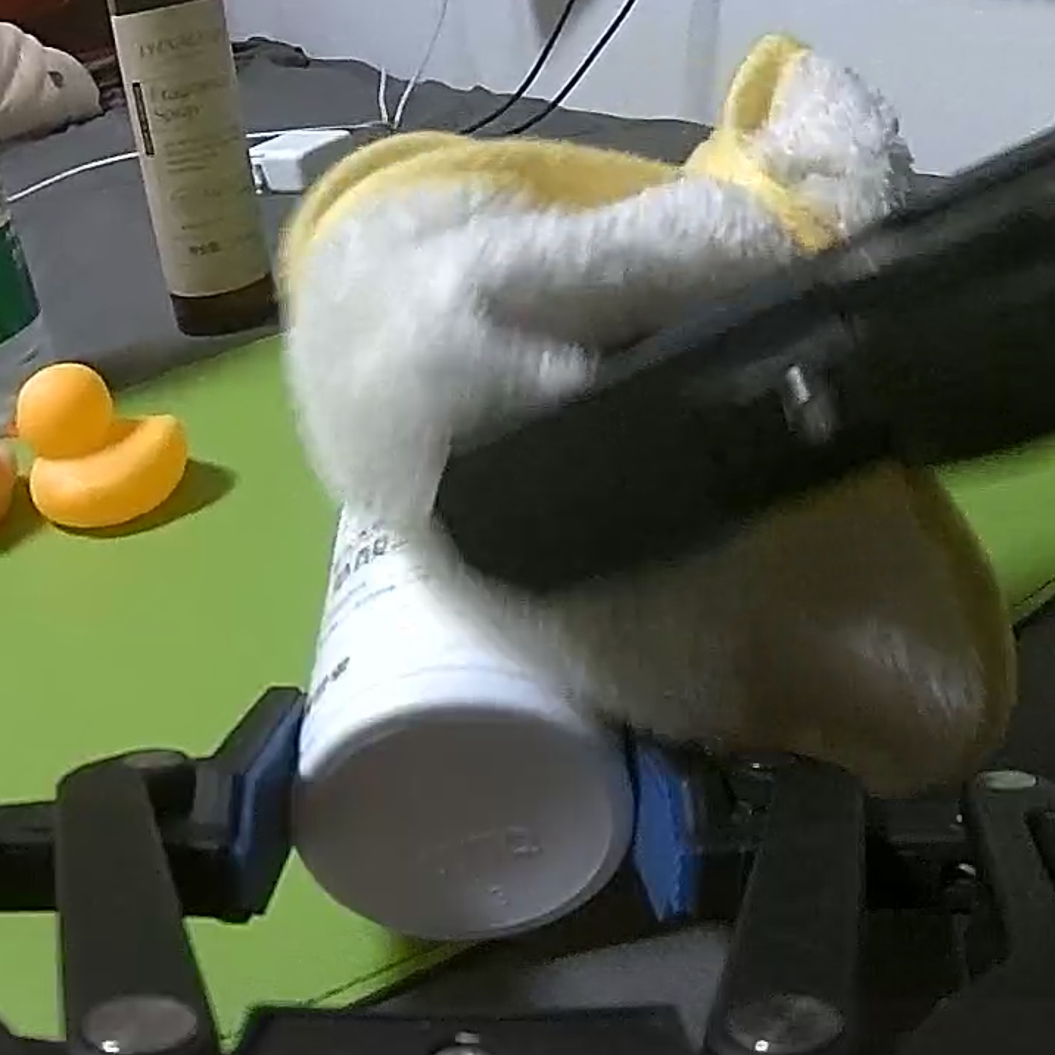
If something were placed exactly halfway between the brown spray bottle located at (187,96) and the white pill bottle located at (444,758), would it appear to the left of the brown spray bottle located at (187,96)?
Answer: no
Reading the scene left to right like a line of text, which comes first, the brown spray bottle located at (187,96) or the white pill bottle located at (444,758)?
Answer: the brown spray bottle
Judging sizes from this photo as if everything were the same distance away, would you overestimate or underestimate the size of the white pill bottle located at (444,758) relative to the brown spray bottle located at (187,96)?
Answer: overestimate
